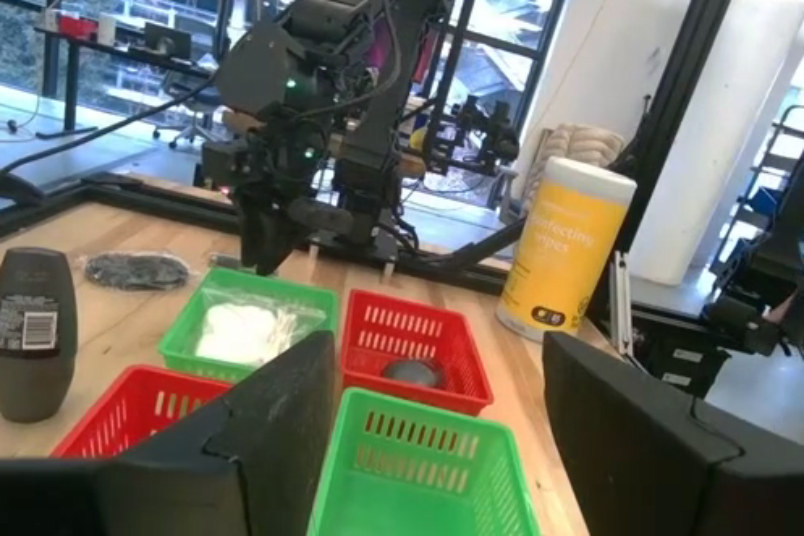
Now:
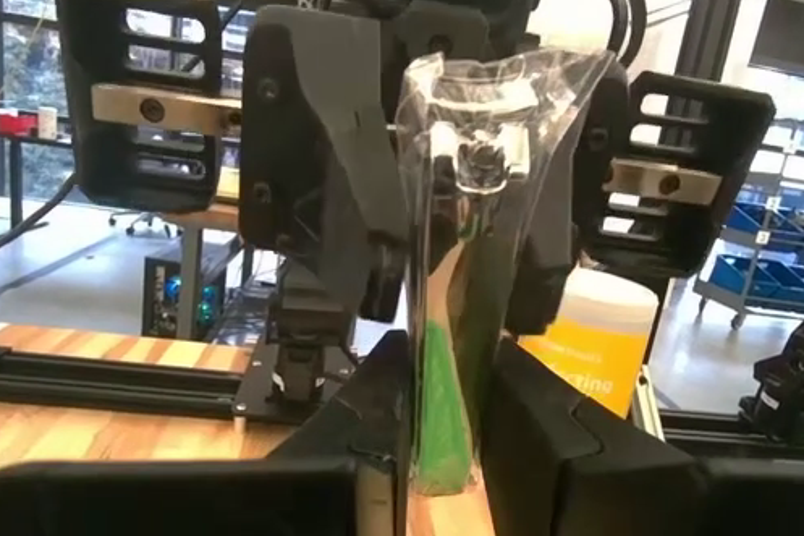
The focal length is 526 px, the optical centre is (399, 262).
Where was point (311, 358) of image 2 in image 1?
[369, 212]
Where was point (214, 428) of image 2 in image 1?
[295, 253]
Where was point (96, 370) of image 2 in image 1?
[207, 205]
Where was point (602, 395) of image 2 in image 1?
[583, 247]
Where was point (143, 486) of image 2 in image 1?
on the gripper
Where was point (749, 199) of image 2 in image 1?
[779, 186]
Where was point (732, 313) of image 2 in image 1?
hidden
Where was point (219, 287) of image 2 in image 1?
hidden
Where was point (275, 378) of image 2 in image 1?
[342, 226]
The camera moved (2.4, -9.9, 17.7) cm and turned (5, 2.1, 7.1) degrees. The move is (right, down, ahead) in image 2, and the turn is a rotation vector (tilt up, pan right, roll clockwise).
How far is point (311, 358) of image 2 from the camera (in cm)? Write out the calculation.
Match in image 1: (369, 212)
Lens distortion: small
Corrected for the turn = (369, 212) rotated by (-5, -2.1, -7.1) degrees = (347, 263)
Parallax in y = 263 - 358 = -95 px
Pixels from centre = 263 - 262 = 1 px
Depth = (focal length * move down - pixels from centre * move ahead) / parallax = (526 * (-9.9) - 1 * 17.7) / (-95) = (-5207.4 - 17.7) / (-95) = -5225.1 / (-95) = 55.0 cm
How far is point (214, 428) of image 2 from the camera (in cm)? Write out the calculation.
Match in image 1: (295, 253)
Lens distortion: small
Corrected for the turn = (295, 253) rotated by (-5, -2.1, -7.1) degrees = (277, 313)
Parallax in y = 313 - 428 = -115 px
Pixels from centre = 313 - 262 = 51 px
Depth = (focal length * move down - pixels from centre * move ahead) / parallax = (526 * (-9.9) - 51 * 17.7) / (-115) = (-5207.4 - 902.7) / (-115) = -6110.1 / (-115) = 53.1 cm
